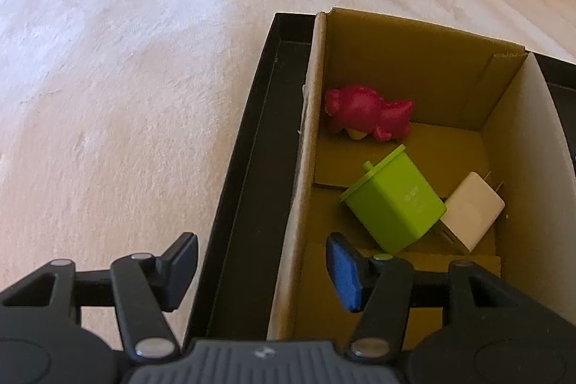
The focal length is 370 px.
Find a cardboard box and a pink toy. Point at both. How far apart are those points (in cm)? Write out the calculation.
Cardboard box: pixel (485, 114), depth ≈ 23.8 cm
Pink toy: pixel (356, 109), depth ≈ 23.1 cm
Difference across the image ≈ 10.6 cm
Depth difference = 23.8 - 23.1 = 0.7 cm
Straight-line distance = √(difference across the image² + depth difference²) = √(10.6² + 0.7²) = 10.6 cm
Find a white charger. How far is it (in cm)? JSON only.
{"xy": [474, 205], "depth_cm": 20.1}
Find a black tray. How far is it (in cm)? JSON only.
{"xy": [232, 303], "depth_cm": 20.4}
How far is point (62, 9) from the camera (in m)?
0.44
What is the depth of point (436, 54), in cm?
21.1
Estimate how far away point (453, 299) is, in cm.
7.2
